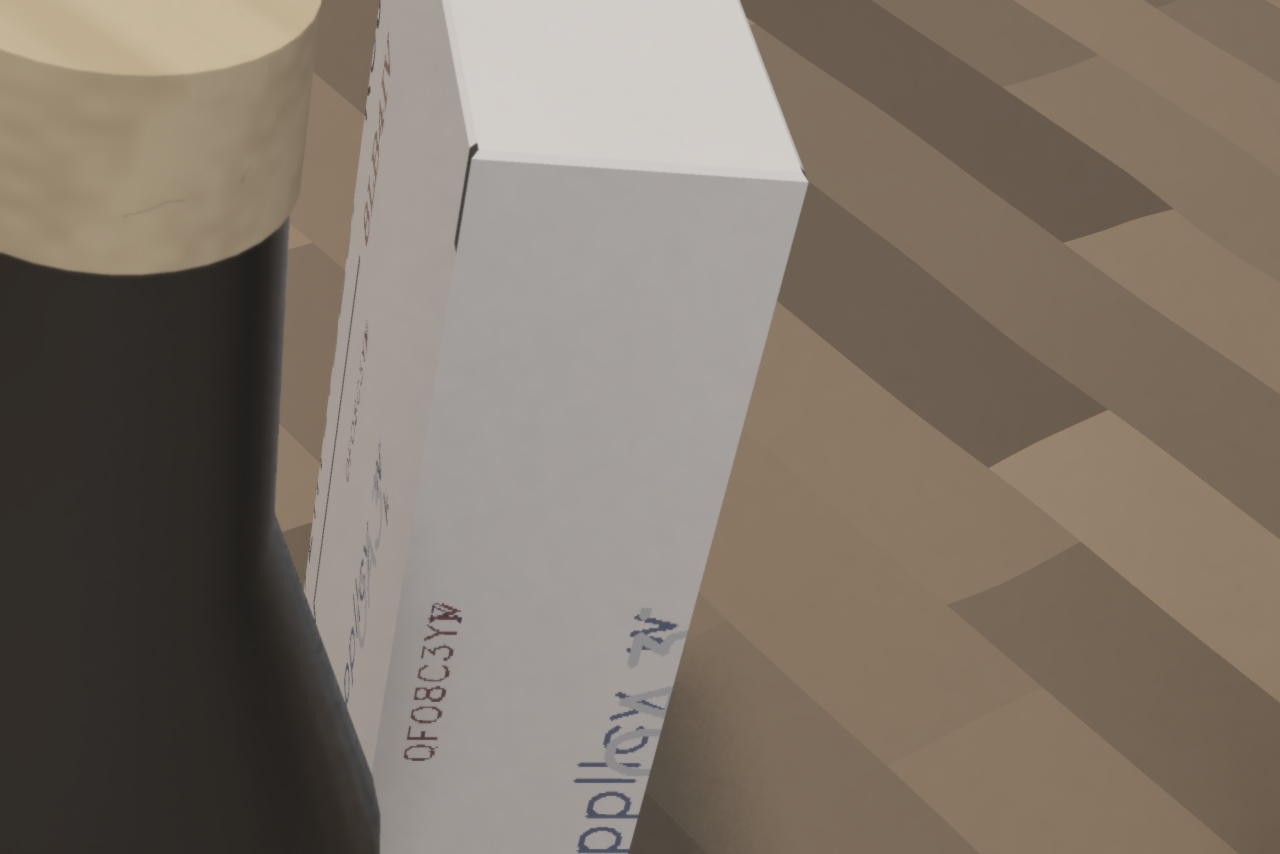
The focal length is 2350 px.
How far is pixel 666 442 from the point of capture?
30.2 centimetres

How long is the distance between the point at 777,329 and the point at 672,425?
0.863 ft

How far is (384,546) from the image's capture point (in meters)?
0.329

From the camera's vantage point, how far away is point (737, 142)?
0.924 feet

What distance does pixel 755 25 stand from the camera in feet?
2.223

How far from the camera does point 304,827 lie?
0.216 meters

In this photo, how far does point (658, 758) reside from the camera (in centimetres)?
44.3

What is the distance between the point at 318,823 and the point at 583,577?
0.330 feet

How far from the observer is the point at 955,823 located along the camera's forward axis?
17.49 inches

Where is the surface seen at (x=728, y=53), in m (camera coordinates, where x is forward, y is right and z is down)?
(0.298, 0.011, -0.047)

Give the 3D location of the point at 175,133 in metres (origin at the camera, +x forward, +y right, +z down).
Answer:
(0.167, -0.033, -0.021)

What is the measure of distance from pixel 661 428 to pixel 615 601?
30 mm

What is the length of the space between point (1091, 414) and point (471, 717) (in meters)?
0.266

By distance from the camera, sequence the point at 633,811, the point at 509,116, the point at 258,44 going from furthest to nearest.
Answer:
the point at 633,811
the point at 509,116
the point at 258,44

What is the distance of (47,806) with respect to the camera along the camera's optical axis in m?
0.199

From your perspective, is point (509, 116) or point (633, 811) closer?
point (509, 116)

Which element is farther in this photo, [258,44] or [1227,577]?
[1227,577]

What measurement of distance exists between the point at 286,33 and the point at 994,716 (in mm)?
325

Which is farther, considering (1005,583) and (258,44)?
(1005,583)

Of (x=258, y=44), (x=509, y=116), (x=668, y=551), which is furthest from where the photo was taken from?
(x=668, y=551)

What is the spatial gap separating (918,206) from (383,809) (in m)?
0.320

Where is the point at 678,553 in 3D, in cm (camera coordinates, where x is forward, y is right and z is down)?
(31.5, 0.5, 1.7)

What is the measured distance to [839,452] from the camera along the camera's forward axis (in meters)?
0.527
